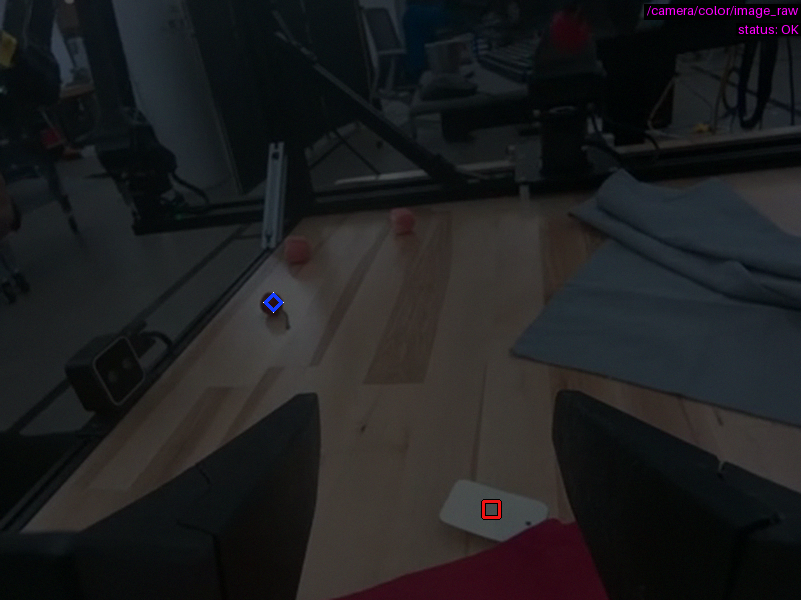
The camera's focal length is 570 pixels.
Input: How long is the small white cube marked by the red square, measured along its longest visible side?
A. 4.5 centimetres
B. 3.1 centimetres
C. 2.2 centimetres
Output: A
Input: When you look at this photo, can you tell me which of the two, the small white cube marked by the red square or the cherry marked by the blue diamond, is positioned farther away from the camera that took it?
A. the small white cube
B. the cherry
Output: B
